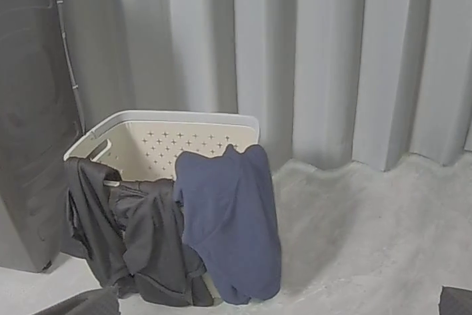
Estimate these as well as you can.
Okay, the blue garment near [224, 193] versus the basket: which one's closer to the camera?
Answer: the blue garment
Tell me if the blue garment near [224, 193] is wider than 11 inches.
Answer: no
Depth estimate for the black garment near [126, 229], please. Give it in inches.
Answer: 23.6 inches
